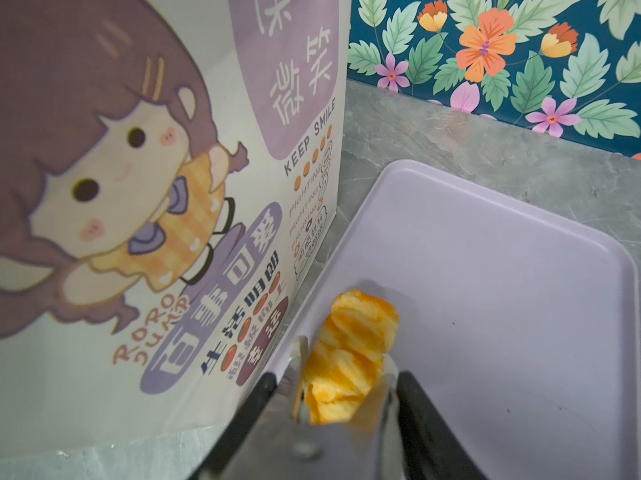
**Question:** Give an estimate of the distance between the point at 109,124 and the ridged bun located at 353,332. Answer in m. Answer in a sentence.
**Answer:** Going straight from the point at 109,124 to the ridged bun located at 353,332 covers 0.174m.

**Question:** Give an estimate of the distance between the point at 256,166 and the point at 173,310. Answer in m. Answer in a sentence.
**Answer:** Going straight from the point at 256,166 to the point at 173,310 covers 0.065m.

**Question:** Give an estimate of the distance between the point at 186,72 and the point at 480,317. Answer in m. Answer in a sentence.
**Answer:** Going straight from the point at 186,72 to the point at 480,317 covers 0.279m.

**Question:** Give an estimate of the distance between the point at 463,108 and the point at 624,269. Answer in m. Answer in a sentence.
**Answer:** Going straight from the point at 463,108 to the point at 624,269 covers 0.289m.

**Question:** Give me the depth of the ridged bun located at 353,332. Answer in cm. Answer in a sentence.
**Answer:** From where the picture was taken, the ridged bun located at 353,332 is about 19.5cm away.

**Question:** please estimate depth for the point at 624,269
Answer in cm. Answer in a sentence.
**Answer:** In camera coordinates, the point at 624,269 has a depth of 26.1cm.

